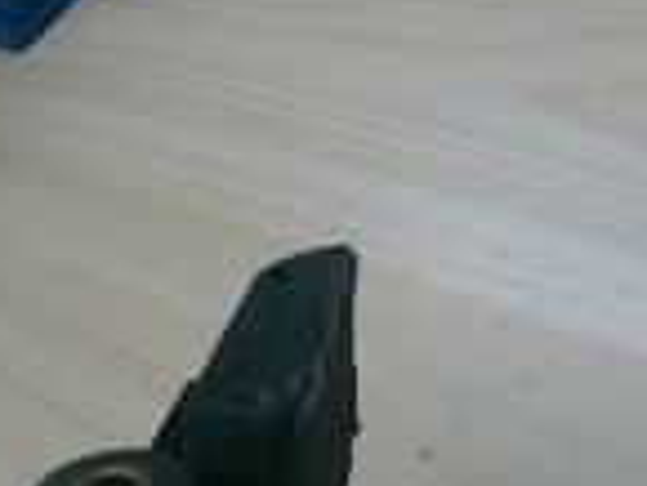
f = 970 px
### Estimate the camera's range to the point at (283, 46). Answer in mm. Roughly is fine. Leave out the unit.
260

### Can you tell if the point at (501, 457) is closer to the camera than the point at (363, 149)?
yes

### What's the range from the camera to the point at (595, 140) in mm? Roughly is fine. Leave out the unit.
199

